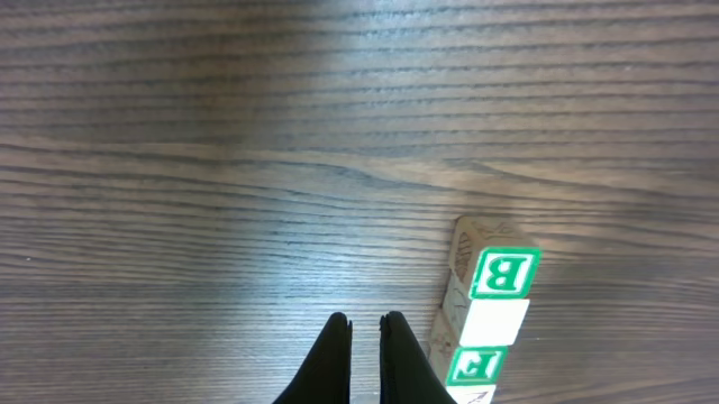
**Question:** will need to grip the bird block at x=495, y=256, how wide is it
**Answer:** It measures about 42 millimetres.

**Question:** What is the distance between the camera and the bird block at x=495, y=256?
**Answer:** 163 millimetres from the camera.

